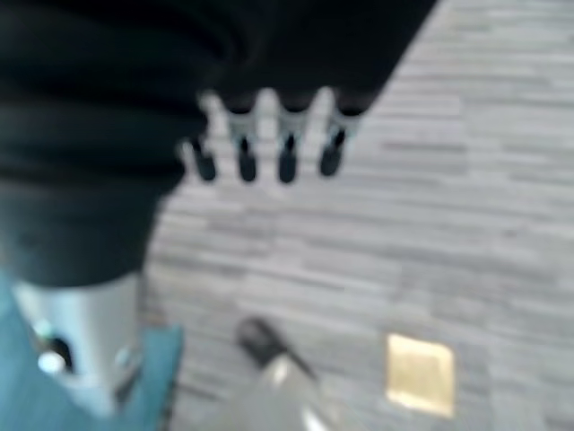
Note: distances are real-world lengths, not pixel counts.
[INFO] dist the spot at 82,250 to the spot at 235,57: 5.9 centimeters
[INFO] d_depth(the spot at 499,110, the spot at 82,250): 65.9 centimeters
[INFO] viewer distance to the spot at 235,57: 6.1 centimeters
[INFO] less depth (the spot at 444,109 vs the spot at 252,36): the spot at 252,36
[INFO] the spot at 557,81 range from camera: 72.8 centimeters
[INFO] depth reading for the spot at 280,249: 68.5 centimeters
